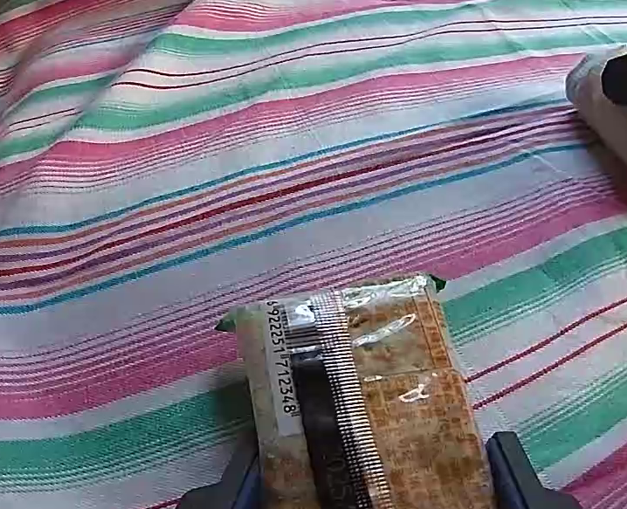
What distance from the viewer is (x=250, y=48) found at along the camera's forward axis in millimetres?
256

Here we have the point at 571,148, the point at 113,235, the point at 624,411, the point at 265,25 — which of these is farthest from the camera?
the point at 265,25

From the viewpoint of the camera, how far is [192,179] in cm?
19.1

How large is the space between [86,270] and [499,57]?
0.218m

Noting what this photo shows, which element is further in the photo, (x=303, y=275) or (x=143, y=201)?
(x=143, y=201)

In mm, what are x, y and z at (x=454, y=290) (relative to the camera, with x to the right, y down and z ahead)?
(42, 11, 157)

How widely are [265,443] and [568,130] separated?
185 millimetres

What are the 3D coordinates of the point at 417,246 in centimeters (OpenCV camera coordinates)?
(3.3, -0.3, 17.0)

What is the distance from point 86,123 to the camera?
0.201 metres

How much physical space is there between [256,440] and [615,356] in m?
0.107

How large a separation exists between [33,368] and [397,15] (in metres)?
0.252

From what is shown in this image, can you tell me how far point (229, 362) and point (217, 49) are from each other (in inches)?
6.76

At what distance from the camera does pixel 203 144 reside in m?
0.204

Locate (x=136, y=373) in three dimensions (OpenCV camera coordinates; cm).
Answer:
(-4.9, 3.1, 14.0)

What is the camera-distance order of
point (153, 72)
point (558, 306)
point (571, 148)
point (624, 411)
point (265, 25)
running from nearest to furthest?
point (624, 411) < point (558, 306) < point (571, 148) < point (153, 72) < point (265, 25)

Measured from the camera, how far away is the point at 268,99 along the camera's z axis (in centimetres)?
22.3

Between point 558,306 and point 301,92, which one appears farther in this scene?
point 301,92

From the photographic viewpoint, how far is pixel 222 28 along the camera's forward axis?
0.258 meters

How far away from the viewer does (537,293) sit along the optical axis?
0.156 metres

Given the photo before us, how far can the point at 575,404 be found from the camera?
0.428 feet

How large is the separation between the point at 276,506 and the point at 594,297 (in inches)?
4.64

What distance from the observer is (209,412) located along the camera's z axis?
5.22 inches

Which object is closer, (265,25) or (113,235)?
(113,235)
